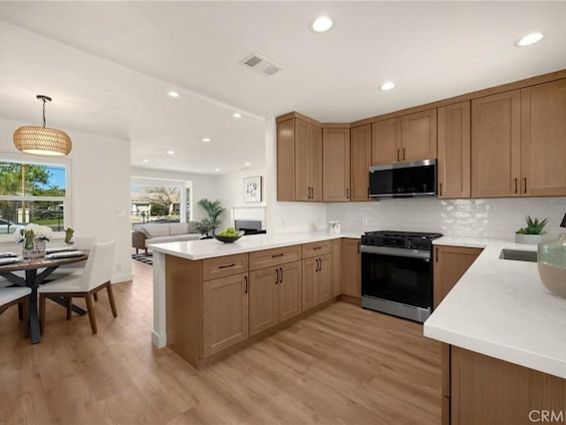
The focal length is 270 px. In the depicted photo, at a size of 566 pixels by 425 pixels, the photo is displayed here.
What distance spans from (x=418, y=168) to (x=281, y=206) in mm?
1687

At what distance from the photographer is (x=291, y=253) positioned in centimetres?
283

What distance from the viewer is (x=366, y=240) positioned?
10.7ft

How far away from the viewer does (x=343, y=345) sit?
246 centimetres

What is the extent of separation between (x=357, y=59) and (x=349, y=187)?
1.86 metres

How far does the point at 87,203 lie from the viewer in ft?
13.5

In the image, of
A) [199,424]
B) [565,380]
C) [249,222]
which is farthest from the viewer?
[249,222]

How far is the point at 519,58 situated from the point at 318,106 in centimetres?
175

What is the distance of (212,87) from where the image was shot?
2.61 m

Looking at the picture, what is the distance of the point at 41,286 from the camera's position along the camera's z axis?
8.61 feet

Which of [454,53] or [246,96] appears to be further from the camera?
[246,96]

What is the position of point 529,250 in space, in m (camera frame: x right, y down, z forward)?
(2.01, 0.31, 2.30)

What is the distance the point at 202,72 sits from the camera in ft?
7.63

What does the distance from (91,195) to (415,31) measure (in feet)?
15.4

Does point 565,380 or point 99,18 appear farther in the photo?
point 99,18

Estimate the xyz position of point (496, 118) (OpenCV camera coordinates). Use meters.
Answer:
(2.14, -0.95, 2.81)

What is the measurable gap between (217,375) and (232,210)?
7.39m

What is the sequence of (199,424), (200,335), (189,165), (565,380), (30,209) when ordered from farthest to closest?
(189,165)
(30,209)
(200,335)
(199,424)
(565,380)

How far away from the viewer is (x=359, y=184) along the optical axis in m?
3.71

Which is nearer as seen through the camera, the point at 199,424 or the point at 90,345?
the point at 199,424

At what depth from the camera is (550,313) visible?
2.77 ft

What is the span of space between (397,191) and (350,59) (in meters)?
1.70

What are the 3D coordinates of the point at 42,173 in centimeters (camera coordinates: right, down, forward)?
(-363, -59, 386)
